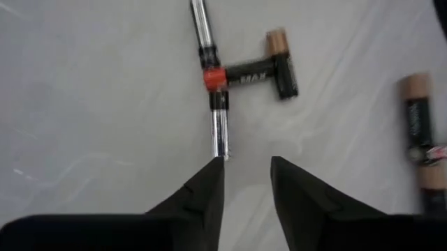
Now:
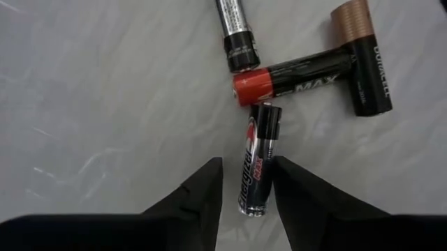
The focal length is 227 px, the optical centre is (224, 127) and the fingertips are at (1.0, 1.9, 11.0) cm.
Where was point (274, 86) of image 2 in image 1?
[227, 78]
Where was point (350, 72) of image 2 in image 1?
[275, 72]
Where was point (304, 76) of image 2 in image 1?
[246, 73]
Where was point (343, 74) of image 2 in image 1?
[269, 73]
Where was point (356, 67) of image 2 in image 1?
[277, 70]
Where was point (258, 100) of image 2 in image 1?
[219, 87]
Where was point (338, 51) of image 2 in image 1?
[267, 60]
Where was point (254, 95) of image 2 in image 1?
[215, 83]
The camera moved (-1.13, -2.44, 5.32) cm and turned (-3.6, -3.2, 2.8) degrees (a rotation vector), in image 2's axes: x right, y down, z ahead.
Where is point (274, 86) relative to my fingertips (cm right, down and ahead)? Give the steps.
Match in image 1: (227, 78)
Lens distortion: small
Without the rotation = (227, 78) rotated by (3.6, 3.2, -2.8) degrees = (237, 62)
Parallax in x = 237 − 274 = -37 px
Pixels from centre = 237 − 224 = 13 px
Depth = (focal length × move right − pixels from centre × move ahead) / parallax = (227 × (-1.13) − 13 × 5.32) / (-37) = (-256.51 − 69.16) / (-37) = -325.67 / (-37) = 8.8 cm
Right of the camera = (x − centre x) × depth / focal length = (274 − 224) × 8.8 / 227 = 1.9 cm
Down from the camera = (y − centre y) × depth / focal length = (86 − 127) × 8.8 / 227 = -1.6 cm
Offset = (right, down, depth) − fingertips = (1.9, -1.6, 8.8) − (1.0, 1.9, 11.0) = (0.9, -3.5, -2.2) cm
Between the fingers? no
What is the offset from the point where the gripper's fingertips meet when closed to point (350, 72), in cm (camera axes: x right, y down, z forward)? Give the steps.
Match in image 1: (275, 72)
Lens distortion: small
Without the rotation = (275, 72) rotated by (3.6, 3.2, -2.8) degrees = (286, 53)
Parallax in x = 286 − 350 = -64 px
Pixels from centre = 286 − 224 = 62 px
Depth = (focal length × move right − pixels from centre × move ahead) / parallax = (227 × (-1.13) − 62 × 5.32) / (-64) = (-256.51 − 329.84) / (-64) = -586.35 / (-64) = 9.2 cm
Right of the camera = (x − centre x) × depth / focal length = (350 − 224) × 9.2 / 227 = 5.1 cm
Down from the camera = (y − centre y) × depth / focal length = (72 − 127) × 9.2 / 227 = -2.2 cm
Offset = (right, down, depth) − fingertips = (5.1, -2.2, 9.2) − (1.0, 1.9, 11.0) = (4.1, -4.1, -1.8) cm
Between the fingers? no
